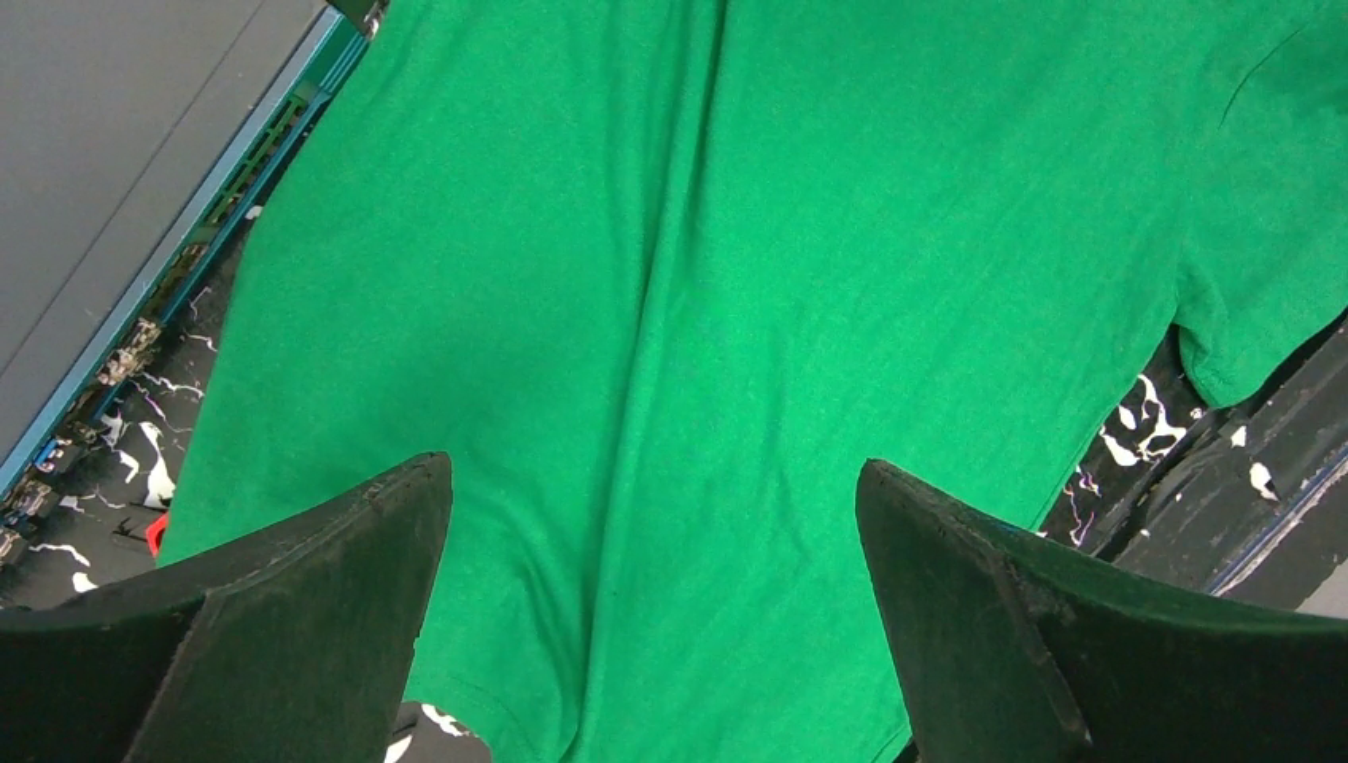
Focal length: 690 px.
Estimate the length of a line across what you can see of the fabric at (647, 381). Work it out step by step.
Real size ≈ 50.5 cm
Endpoints: (212, 381), (1259, 381)
Size in pixels = 1259 - 212 = 1047 px
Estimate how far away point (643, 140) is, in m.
0.286
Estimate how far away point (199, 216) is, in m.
0.233
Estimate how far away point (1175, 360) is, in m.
0.355
